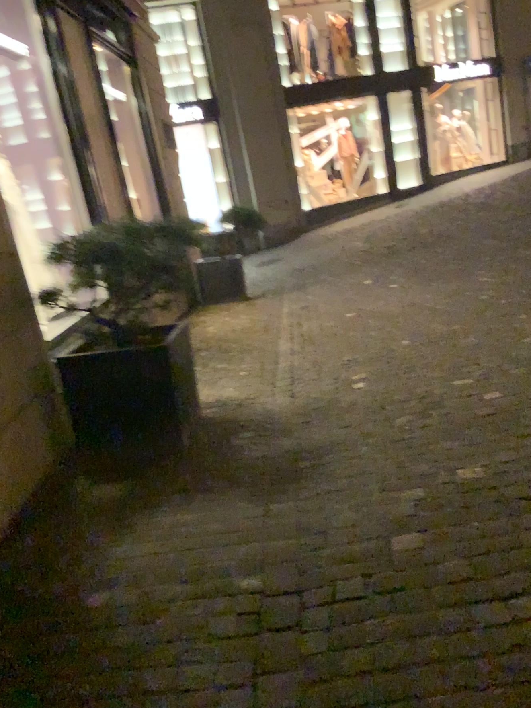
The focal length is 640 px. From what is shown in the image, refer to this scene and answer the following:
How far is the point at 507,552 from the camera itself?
2.01 m

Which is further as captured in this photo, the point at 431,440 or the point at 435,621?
the point at 431,440

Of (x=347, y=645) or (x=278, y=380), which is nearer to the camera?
(x=347, y=645)

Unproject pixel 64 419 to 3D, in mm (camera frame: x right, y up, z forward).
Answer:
(-1100, -357, 3526)

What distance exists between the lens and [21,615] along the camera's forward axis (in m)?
2.23

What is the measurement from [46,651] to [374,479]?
1.40m

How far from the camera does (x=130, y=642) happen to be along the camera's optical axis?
6.49 ft

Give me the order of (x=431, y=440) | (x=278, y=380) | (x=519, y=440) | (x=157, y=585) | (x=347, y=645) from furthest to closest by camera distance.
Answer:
(x=278, y=380), (x=431, y=440), (x=519, y=440), (x=157, y=585), (x=347, y=645)

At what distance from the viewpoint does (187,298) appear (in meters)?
3.45

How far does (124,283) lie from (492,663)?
245 centimetres

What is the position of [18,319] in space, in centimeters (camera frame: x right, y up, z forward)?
(-124, 17, 324)

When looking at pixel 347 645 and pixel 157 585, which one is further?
pixel 157 585

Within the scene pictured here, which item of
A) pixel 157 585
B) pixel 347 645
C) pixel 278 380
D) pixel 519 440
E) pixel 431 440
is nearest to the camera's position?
pixel 347 645

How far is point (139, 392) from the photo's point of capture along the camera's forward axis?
3417 millimetres

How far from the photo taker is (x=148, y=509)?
9.36 ft

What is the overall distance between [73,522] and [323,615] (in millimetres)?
1359

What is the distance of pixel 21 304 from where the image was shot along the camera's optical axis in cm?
330

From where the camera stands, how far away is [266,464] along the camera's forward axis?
3145 millimetres

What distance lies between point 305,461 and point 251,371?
5.96 ft

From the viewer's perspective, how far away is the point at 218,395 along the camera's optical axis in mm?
4384

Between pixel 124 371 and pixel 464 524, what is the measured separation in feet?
6.30

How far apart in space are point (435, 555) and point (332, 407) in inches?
66.7

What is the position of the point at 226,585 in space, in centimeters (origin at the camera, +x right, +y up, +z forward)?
(-13, -79, 220)
